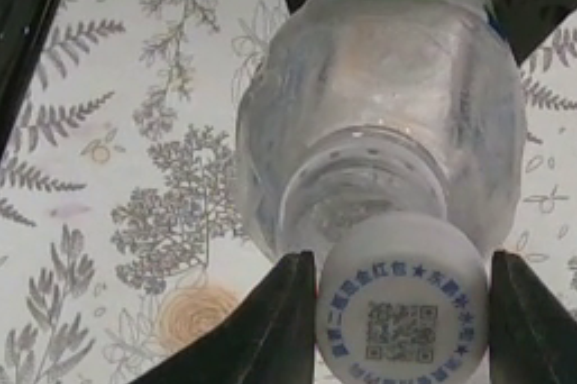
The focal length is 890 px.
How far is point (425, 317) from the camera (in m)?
0.13
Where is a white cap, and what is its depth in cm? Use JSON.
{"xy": [400, 328], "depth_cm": 13.3}
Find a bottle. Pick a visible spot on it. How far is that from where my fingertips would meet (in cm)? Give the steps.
Where the fingertips would meet: at (405, 274), depth ≈ 14.9 cm
Bottle: at (380, 111), depth ≈ 16.8 cm
Ahead = object depth − fingertip depth = 16.8 − 14.9 = 1.9 cm
Right of the fingertips ≈ -0.5 cm
Down from the fingertips ≈ -2.8 cm
Total distance = √(ahead² + right² + down²) = √(1.9² + (-0.5)² + (-2.8)²) = 3.4 cm
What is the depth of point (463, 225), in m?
0.17
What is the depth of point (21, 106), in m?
0.38
